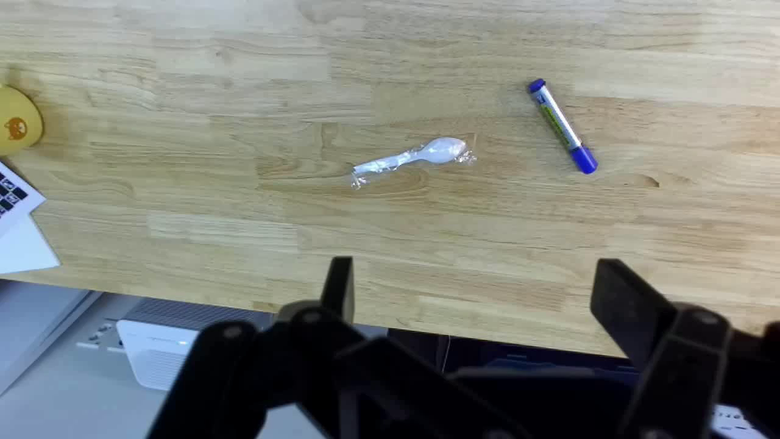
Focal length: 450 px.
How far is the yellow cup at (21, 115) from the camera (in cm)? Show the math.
Physical size ~ 7.7 cm
Edge pixels: (21, 92), (21, 149)
Size in pixels = 149 - 92 = 57 px
Depth = focal length * physical size / size in pixels = 450 * 7.7 / 57 = 60.8 cm
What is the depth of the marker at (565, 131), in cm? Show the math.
Physical size ~ 13.0 cm
Edge pixels: (533, 81), (592, 172)
Size in pixels = sqrt((592 - 533)**2 + (172 - 81)**2) = 108 px
Depth = focal length * physical size / size in pixels = 450 * 13.0 / 108 = 54.2 cm
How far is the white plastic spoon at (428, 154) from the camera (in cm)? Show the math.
Physical size ~ 12.3 cm
Edge pixels: (375, 172), (464, 142)
Size in pixels = sqrt((464 - 375)**2 + (172 - 142)**2) = 94 px
Depth = focal length * physical size / size in pixels = 450 * 12.3 / 94 = 58.9 cm
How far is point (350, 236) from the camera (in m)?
0.646
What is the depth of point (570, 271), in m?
0.614
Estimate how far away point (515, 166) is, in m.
0.558
